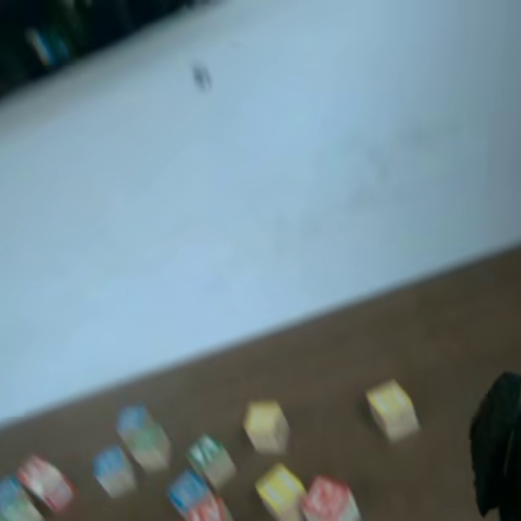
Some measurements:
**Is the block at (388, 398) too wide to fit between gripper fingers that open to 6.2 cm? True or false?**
False.

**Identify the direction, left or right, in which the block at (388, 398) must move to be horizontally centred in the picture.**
Left.

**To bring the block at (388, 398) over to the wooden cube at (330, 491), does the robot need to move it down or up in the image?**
Down.

